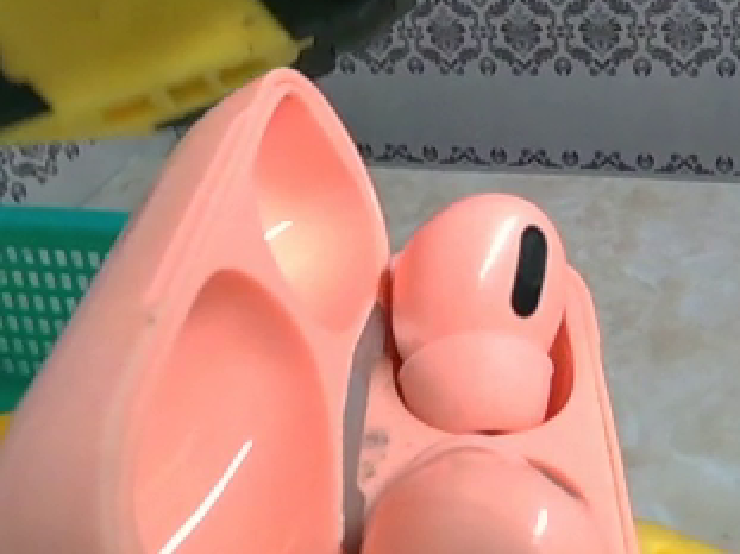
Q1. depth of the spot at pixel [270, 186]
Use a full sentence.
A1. The spot at pixel [270, 186] is at a depth of 8.2 centimeters.

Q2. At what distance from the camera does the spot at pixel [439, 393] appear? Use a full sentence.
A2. Measured from the camera, the spot at pixel [439, 393] is 7.3 centimeters away.

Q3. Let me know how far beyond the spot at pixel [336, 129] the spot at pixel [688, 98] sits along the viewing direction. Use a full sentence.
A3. From the camera, the spot at pixel [688, 98] is more distant than the spot at pixel [336, 129] by 56.8 centimeters.

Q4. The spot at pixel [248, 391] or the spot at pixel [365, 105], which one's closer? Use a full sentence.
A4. Of the two, the spot at pixel [365, 105] and the spot at pixel [248, 391], the one nearest the camera is the spot at pixel [248, 391].

